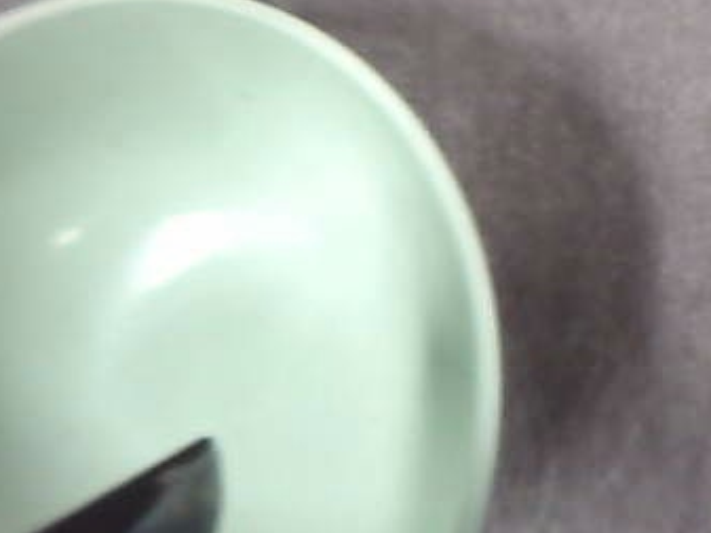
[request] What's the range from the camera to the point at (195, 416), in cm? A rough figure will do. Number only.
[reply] 20
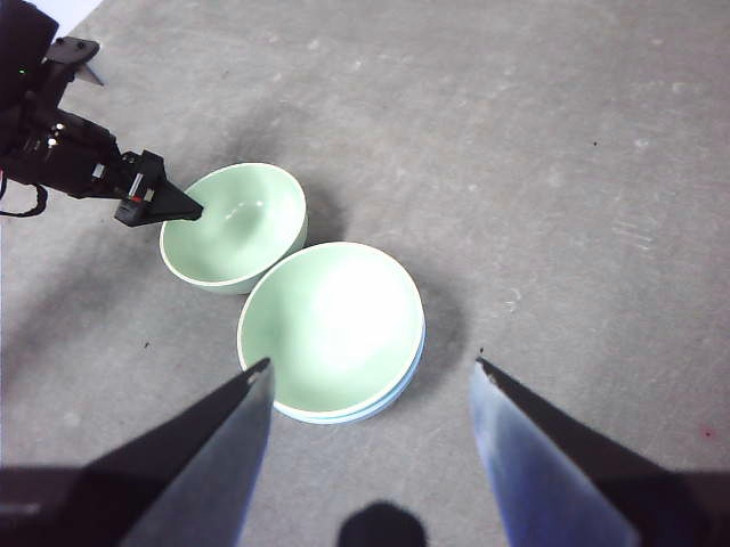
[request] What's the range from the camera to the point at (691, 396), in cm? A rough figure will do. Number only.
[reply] 36
